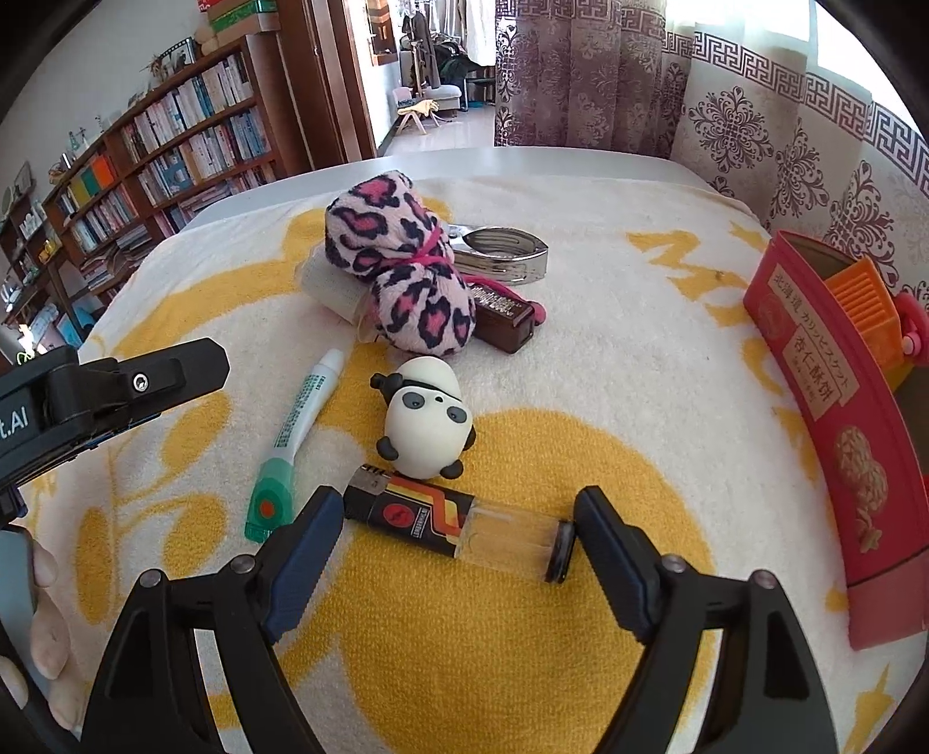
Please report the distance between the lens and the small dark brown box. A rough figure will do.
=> Approx. 0.16 meters
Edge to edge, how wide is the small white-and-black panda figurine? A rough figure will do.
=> Approx. 0.03 meters
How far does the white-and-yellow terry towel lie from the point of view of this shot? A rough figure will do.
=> Approx. 0.20 meters
